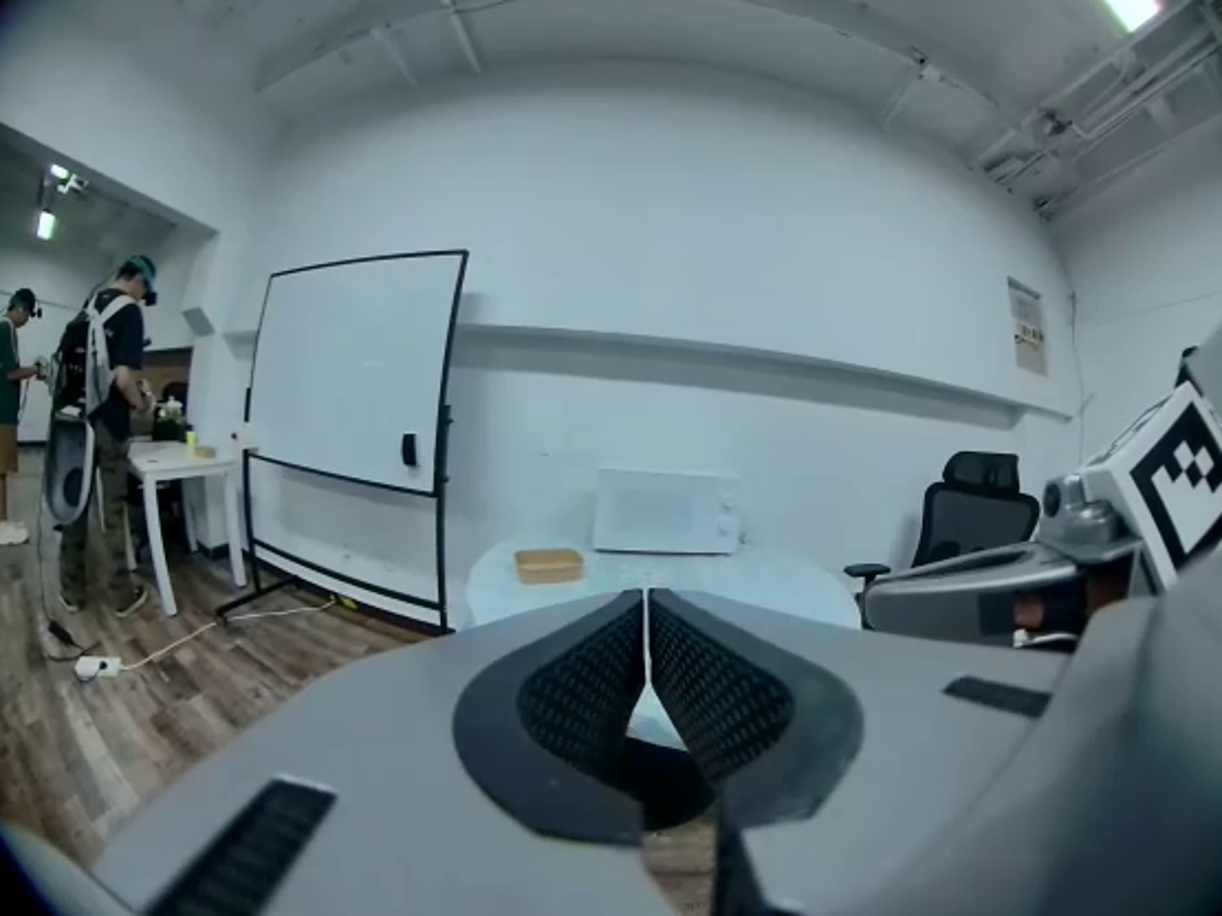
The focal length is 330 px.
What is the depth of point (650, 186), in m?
1.200
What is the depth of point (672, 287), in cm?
119.9
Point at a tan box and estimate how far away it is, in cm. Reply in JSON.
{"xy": [538, 566], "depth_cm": 73.9}
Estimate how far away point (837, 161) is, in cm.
119.2
